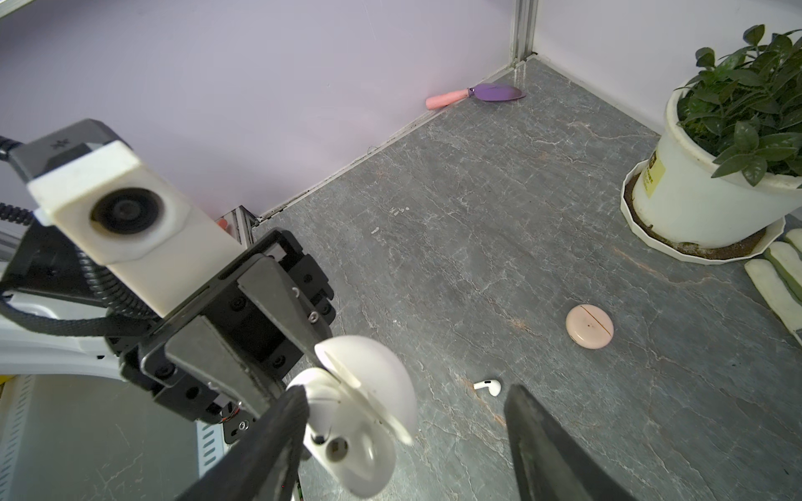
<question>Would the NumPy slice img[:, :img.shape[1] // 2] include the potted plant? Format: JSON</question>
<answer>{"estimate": "no"}</answer>
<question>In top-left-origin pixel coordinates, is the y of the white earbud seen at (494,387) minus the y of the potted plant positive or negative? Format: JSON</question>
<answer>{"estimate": "positive"}</answer>
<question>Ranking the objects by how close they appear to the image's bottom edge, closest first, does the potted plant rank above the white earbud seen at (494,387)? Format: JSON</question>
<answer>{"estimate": "no"}</answer>
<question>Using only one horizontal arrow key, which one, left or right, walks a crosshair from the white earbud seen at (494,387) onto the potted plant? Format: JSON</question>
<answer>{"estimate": "right"}</answer>
